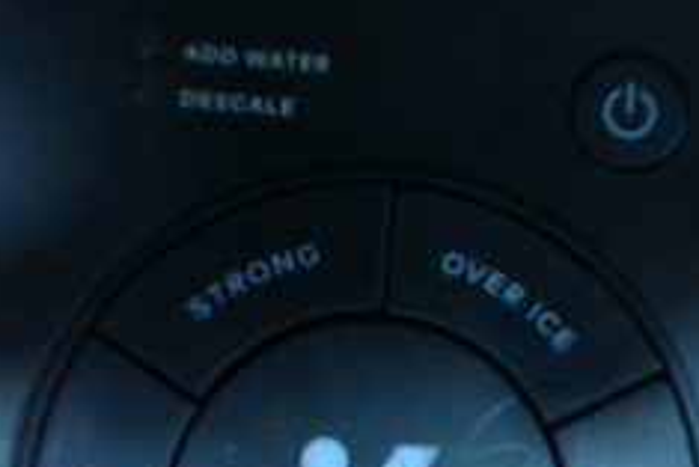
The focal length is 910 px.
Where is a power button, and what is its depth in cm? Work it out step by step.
Position in the image: (629, 102)
Endpoints: (575, 113), (685, 113)
Size in the image = 685 − 575 = 110 px
Real size ≈ 1.1 cm
Depth = focal length × real size / size in the image = 910 × 1.1 / 110 = 9.1 cm
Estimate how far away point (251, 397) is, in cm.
9.0
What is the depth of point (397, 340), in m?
0.091
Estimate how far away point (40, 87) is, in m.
0.093
